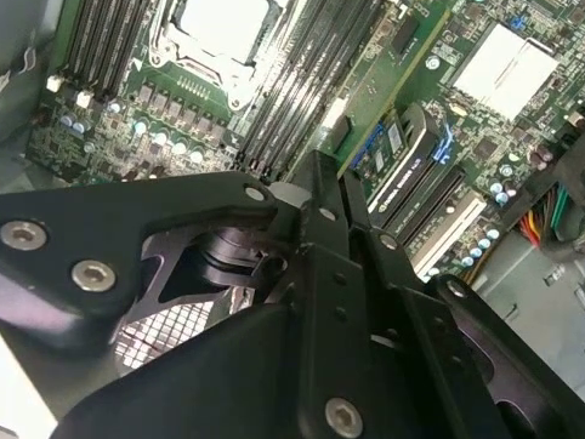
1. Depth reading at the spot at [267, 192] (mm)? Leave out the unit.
119
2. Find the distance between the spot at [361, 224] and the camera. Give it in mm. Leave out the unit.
132
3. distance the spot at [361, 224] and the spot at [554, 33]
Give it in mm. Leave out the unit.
216
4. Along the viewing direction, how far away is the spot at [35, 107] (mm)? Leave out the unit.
322
